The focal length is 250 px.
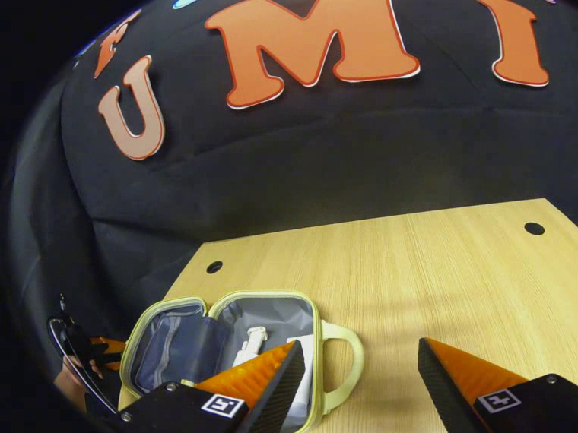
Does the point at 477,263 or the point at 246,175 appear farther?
the point at 246,175

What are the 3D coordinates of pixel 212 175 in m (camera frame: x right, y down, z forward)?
(-0.190, -0.115, 0.573)

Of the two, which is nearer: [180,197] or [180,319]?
[180,319]

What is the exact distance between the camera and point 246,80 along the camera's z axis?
1.306 feet

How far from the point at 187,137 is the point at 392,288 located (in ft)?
1.864

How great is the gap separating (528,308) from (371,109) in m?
0.489

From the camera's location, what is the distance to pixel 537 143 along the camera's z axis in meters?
0.312

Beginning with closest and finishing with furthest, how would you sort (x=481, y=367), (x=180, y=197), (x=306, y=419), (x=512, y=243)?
(x=481, y=367)
(x=306, y=419)
(x=512, y=243)
(x=180, y=197)

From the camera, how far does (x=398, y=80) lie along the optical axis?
0.340 m

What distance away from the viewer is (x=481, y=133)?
1.168 feet

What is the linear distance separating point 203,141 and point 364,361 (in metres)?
0.571

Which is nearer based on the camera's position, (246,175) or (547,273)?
(547,273)

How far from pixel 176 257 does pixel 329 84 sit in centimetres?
76.7

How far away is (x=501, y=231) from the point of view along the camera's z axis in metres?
0.392

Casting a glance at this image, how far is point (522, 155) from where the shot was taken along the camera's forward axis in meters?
0.348

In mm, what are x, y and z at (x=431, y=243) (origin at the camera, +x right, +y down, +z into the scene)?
(299, 62, 453)

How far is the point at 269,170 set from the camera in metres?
0.538

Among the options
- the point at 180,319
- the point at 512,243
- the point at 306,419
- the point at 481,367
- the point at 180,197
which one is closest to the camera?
the point at 481,367

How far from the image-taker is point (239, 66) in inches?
14.97

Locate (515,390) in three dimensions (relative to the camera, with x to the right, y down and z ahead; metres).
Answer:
(0.078, 0.074, 0.037)

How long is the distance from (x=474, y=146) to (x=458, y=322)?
1.307 ft

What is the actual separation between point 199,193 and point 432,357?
633mm

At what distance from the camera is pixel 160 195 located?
64.7 centimetres
